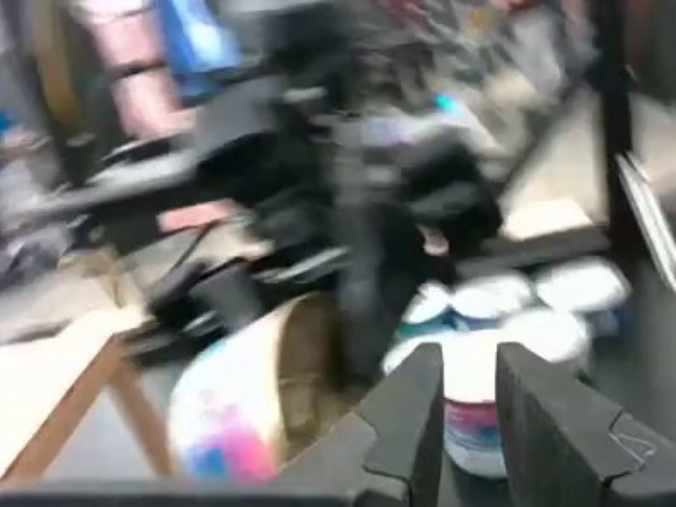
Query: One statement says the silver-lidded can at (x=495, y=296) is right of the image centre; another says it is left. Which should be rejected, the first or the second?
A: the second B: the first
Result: A: the second
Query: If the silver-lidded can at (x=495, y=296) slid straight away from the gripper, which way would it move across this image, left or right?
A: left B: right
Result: B: right
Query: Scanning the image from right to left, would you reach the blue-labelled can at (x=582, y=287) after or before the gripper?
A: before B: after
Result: A: before
